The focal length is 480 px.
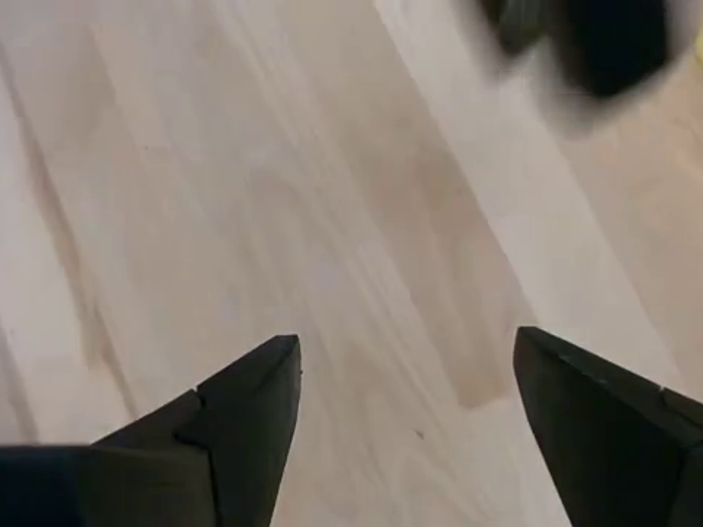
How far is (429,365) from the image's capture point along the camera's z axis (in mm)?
216

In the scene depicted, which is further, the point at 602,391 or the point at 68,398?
the point at 68,398

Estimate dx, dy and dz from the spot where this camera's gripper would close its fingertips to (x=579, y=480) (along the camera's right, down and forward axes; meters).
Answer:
(0.026, 0.018, -0.029)

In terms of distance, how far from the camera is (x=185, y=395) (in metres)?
0.073

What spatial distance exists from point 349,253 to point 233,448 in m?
0.164

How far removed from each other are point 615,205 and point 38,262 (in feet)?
0.922

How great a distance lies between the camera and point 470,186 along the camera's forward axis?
0.226 metres

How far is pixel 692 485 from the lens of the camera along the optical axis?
2.18 inches

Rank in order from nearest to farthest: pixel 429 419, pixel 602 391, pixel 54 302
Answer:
pixel 602 391, pixel 429 419, pixel 54 302

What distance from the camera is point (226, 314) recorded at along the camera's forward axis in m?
0.226

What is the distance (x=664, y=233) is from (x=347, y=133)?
0.512 feet

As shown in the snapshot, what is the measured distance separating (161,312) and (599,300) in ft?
0.672

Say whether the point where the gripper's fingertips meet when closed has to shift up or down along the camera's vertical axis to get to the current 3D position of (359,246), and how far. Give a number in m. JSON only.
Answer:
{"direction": "up", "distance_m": 0.027}

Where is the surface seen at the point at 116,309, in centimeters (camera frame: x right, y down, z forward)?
(-11.3, 2.2, 23.1)

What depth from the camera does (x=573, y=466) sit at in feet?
0.267

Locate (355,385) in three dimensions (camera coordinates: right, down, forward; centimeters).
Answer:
(0.2, 5.6, 21.7)

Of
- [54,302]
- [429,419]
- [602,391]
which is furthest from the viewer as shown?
[54,302]

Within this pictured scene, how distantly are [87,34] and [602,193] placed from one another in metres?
0.275

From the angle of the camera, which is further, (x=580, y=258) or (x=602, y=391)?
(x=580, y=258)

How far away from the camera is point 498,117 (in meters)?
0.230

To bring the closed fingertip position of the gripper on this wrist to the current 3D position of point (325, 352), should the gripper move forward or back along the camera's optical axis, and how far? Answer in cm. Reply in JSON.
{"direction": "forward", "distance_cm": 11.1}

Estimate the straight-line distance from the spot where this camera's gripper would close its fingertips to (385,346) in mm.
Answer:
111

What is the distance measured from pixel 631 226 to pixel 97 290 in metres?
0.257

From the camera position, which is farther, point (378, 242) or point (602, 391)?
point (378, 242)

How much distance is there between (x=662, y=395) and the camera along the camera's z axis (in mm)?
70

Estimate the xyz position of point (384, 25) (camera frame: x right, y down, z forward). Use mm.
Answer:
(17, -121, 242)

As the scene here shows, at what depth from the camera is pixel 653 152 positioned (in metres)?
0.222
